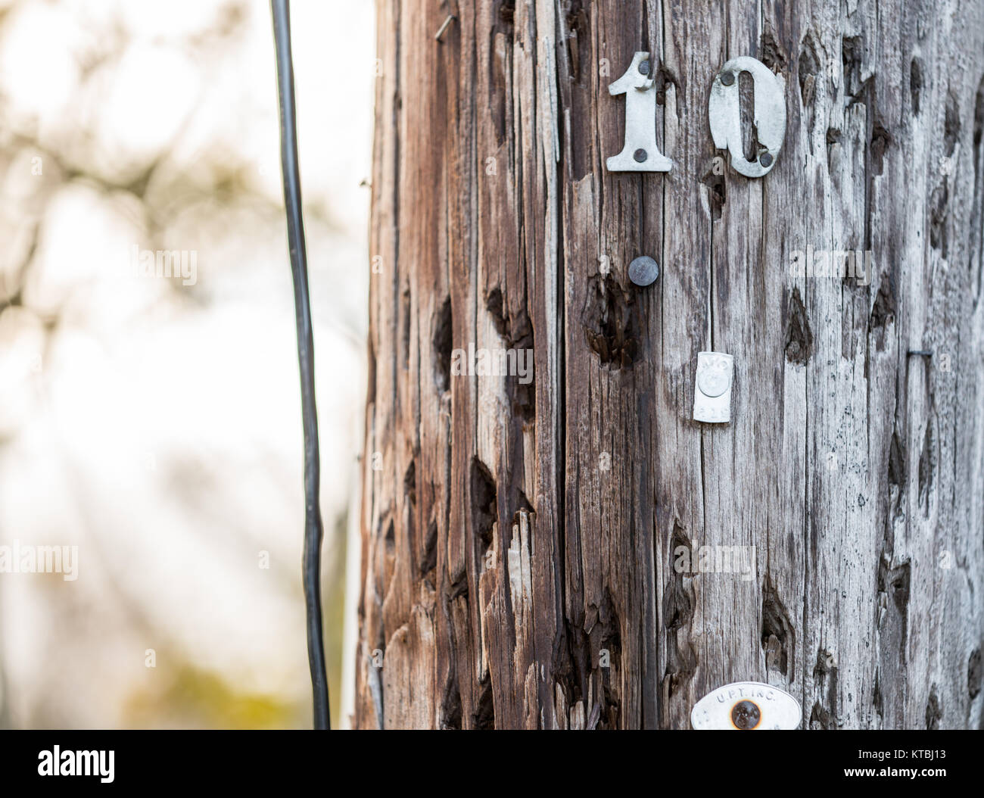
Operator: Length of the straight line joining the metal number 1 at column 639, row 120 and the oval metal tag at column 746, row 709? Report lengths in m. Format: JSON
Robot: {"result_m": 0.221}
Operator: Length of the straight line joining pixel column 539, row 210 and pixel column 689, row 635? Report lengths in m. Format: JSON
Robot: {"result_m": 0.170}
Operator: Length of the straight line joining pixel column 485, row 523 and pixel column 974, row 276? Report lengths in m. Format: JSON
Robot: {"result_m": 0.229}
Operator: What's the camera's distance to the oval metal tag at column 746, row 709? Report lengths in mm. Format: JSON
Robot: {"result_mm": 269}
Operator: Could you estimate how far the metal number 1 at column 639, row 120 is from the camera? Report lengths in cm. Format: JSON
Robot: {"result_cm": 27.0}
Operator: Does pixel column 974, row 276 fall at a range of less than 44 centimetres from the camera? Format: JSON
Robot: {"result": true}
